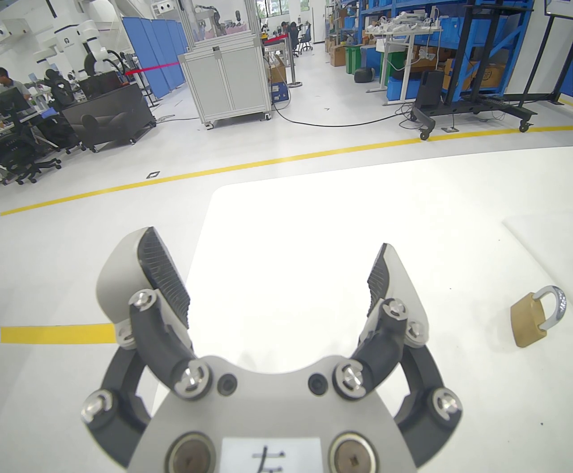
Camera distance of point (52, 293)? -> about 122.7 centimetres
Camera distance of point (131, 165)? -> about 240.5 centimetres
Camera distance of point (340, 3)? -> about 514.7 centimetres
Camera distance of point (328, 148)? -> about 201.1 centimetres
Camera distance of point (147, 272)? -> about 8.2 centimetres
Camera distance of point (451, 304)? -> about 22.7 centimetres
